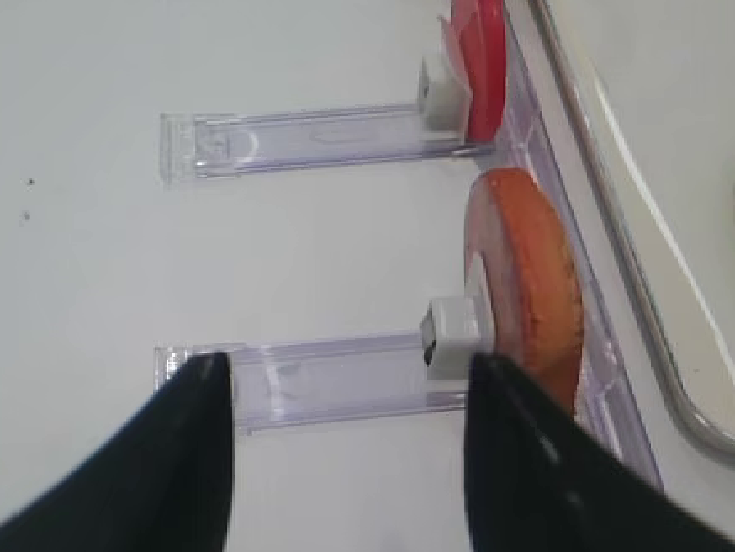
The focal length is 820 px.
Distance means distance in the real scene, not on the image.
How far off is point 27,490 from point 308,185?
172 mm

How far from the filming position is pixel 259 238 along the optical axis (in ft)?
1.217

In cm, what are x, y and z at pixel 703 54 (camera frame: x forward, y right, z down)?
(43.0, 17.6, -11.6)

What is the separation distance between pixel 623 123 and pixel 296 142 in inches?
6.36

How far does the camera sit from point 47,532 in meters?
0.074

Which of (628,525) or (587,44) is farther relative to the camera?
(587,44)

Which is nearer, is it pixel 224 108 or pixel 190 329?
pixel 190 329

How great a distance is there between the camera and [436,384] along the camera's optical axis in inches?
13.15

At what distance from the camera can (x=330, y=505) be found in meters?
0.312

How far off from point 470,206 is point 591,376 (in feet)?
0.287

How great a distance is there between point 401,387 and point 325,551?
0.219ft

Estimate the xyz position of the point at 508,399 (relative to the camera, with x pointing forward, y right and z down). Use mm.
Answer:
(102, 17, 15)

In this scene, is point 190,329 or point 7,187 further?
point 7,187

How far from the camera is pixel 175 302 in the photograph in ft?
1.160

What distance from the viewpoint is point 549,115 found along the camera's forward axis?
41.0 centimetres

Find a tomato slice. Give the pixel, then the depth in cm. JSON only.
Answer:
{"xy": [480, 49], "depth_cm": 34.3}

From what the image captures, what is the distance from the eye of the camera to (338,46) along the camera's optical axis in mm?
433

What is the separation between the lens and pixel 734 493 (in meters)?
0.320
